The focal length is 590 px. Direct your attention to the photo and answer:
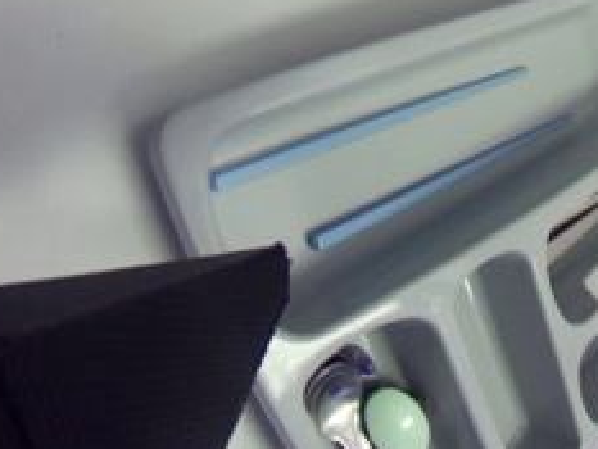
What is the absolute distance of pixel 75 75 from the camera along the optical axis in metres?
0.18

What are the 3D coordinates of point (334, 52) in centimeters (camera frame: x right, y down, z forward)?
(1.3, -6.9, 23.0)

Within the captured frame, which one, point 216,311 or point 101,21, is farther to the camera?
point 101,21

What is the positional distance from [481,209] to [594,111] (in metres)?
0.13

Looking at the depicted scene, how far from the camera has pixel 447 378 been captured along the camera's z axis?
21.8 centimetres

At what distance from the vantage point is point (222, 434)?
9.1 centimetres

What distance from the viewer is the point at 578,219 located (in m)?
0.30

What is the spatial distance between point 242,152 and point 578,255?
196 millimetres

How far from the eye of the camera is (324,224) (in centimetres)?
23.0

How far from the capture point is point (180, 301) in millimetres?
77

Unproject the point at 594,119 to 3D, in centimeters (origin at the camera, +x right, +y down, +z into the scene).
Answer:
(17.0, -5.9, 30.3)

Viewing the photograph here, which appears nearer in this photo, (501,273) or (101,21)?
(101,21)

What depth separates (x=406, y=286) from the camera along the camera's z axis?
203 millimetres

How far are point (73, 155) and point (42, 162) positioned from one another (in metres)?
0.01

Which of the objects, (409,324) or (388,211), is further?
(388,211)

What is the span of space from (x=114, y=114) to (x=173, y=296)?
13.4 centimetres

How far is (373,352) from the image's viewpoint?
237 mm

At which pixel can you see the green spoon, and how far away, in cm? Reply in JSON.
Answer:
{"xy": [401, 432], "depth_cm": 23.3}

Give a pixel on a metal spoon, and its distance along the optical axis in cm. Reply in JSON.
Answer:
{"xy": [337, 411], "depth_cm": 21.6}
